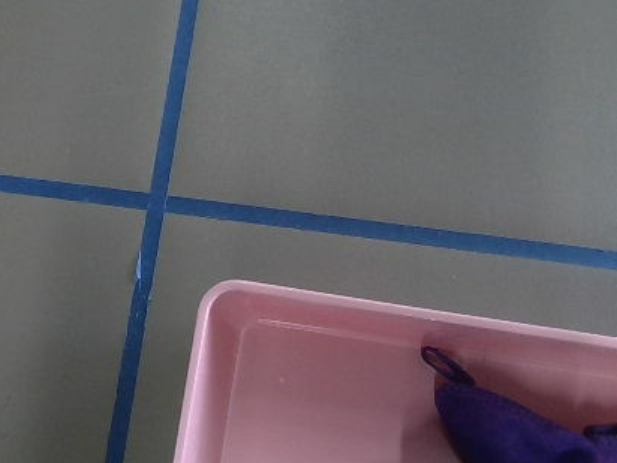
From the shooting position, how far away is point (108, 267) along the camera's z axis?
384 millimetres

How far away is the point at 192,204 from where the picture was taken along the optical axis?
0.392 meters

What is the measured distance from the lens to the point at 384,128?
1.319 feet

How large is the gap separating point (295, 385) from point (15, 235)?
17.9 centimetres

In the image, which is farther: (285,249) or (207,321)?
(285,249)

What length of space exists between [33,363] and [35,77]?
0.546 feet

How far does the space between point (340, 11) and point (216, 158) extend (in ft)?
0.374

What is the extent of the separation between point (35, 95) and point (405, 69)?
0.708 feet

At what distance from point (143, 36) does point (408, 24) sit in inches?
6.12

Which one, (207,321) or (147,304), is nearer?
(207,321)

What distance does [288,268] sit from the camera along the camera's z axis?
0.386m

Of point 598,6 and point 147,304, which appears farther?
point 598,6

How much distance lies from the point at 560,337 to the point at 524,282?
0.335ft

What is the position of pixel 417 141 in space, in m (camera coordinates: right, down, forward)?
(0.062, -0.051, 0.401)

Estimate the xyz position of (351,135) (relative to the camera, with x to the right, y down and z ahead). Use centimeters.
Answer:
(2.4, -5.5, 40.1)

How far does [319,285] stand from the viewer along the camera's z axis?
385 mm

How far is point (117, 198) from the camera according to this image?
391mm

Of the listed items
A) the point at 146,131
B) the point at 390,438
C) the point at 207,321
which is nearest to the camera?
the point at 207,321

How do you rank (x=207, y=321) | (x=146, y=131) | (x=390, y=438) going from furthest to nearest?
(x=146, y=131) > (x=390, y=438) > (x=207, y=321)

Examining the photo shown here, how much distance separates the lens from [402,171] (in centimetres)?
39.8

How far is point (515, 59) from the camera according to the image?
41.1 centimetres

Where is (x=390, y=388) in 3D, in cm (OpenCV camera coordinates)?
(4.4, 8.5, 37.5)

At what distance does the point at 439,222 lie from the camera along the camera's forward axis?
39.3 cm
